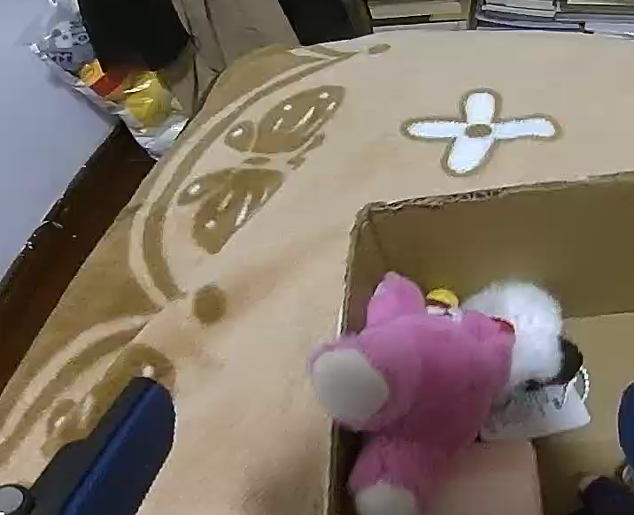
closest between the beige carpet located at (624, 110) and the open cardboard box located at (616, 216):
the open cardboard box
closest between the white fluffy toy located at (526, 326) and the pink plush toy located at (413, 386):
the pink plush toy
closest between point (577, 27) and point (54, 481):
point (54, 481)
